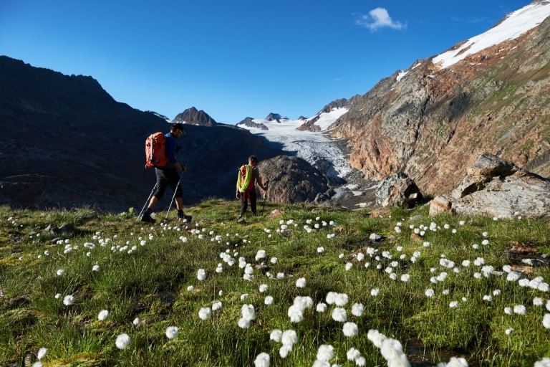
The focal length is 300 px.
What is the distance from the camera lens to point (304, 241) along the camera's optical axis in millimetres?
6605

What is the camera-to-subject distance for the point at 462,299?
318 cm

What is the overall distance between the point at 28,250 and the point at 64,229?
1.73 meters

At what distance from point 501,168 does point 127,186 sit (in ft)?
189

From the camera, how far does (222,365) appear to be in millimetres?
2484

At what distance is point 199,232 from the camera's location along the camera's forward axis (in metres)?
8.23

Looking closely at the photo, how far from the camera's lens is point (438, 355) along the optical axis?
248cm

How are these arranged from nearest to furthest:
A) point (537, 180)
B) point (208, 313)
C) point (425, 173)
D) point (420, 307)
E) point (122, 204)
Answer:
point (208, 313) → point (420, 307) → point (537, 180) → point (122, 204) → point (425, 173)

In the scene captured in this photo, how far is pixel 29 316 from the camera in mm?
3701

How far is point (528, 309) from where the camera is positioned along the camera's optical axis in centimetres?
312

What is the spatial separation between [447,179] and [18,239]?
6126 cm

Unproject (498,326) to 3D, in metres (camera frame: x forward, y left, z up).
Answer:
(2.88, -2.13, -1.36)

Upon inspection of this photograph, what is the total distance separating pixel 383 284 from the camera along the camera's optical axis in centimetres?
385

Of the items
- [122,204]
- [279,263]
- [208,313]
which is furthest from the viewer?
[122,204]

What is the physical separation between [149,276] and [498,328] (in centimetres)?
447

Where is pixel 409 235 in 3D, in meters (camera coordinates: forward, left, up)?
(6.81, -3.04, -1.17)

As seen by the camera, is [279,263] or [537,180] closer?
[279,263]

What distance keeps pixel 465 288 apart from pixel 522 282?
2.17 feet

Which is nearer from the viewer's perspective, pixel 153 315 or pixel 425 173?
pixel 153 315

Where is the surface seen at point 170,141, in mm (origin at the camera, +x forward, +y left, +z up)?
(10109, 3504, 1399)

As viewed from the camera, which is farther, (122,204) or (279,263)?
(122,204)

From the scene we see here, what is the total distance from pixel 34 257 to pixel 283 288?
566cm

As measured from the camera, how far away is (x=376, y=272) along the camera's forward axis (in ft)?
14.4
